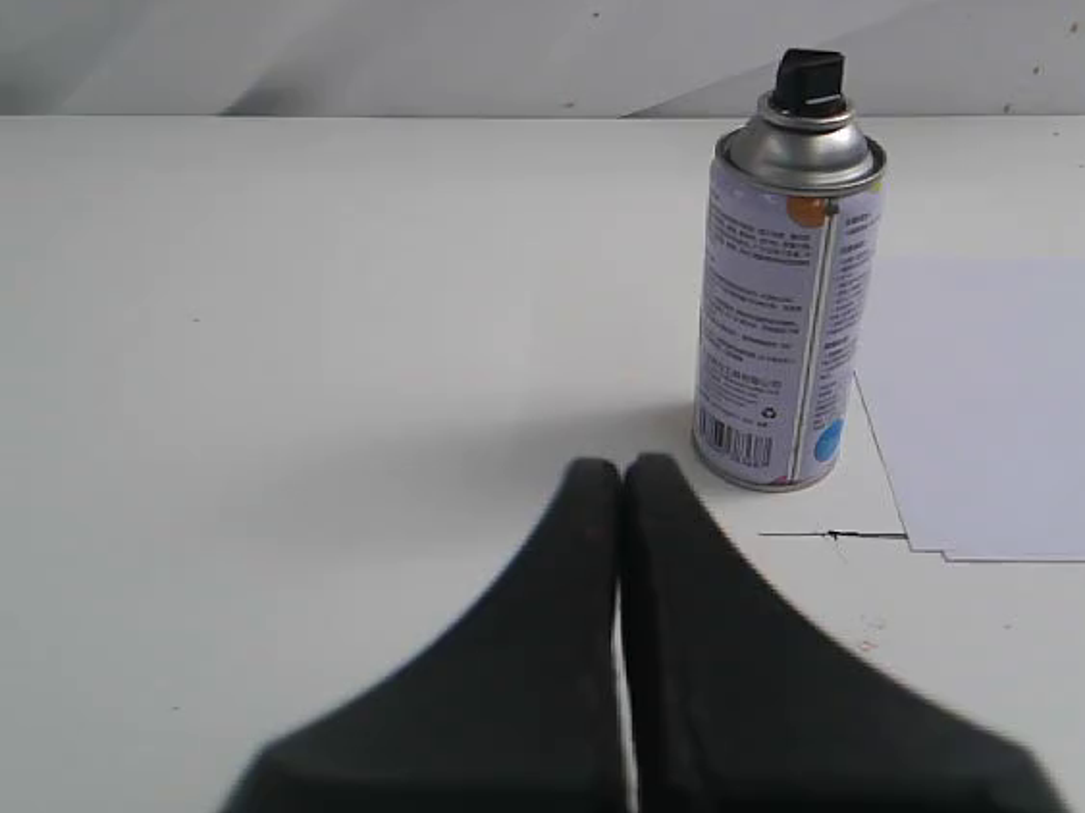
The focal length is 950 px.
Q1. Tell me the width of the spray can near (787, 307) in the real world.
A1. Probably around 5.7 cm.

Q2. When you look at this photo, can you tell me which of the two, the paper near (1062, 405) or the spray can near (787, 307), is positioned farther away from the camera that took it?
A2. The paper, by depth.

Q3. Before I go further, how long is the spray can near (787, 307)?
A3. I'd guess 16.5 cm.

